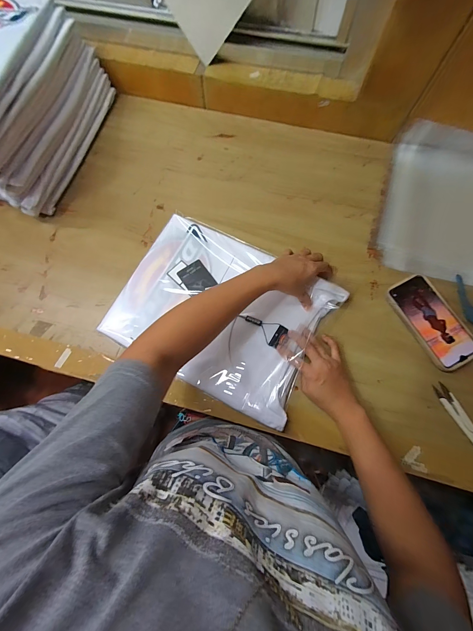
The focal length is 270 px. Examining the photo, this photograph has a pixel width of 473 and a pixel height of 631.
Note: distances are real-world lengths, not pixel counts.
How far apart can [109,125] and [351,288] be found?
622 mm

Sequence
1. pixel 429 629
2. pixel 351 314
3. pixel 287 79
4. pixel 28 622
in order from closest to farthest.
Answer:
pixel 28 622
pixel 429 629
pixel 351 314
pixel 287 79

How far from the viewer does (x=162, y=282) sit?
47.1cm

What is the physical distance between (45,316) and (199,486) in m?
0.429

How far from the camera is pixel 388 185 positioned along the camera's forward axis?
1.776 feet

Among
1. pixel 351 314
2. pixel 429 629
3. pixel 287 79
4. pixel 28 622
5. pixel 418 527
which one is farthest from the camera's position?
pixel 287 79

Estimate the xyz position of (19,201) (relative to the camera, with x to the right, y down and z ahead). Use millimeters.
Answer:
(-377, -198, 460)

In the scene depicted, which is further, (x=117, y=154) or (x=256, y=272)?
(x=117, y=154)

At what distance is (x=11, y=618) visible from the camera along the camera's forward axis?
123 millimetres

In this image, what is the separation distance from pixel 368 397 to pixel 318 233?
0.303 metres

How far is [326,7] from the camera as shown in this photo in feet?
1.481

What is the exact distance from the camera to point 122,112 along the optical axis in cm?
60.4

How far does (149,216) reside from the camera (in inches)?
20.74

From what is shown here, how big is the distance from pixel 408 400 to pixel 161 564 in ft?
1.378

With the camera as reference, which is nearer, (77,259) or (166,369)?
(166,369)

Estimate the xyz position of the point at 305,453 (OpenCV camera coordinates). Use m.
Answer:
(0.314, 0.630, 1.239)

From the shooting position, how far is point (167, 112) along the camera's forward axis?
0.608 m

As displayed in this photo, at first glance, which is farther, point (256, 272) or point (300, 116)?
point (300, 116)

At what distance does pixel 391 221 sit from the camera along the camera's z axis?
52.4cm

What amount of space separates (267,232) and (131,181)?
29.9 cm

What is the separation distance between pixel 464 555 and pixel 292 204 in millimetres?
890

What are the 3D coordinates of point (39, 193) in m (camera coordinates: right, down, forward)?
(-0.362, -0.224, 0.487)

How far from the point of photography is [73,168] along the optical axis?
0.551 meters
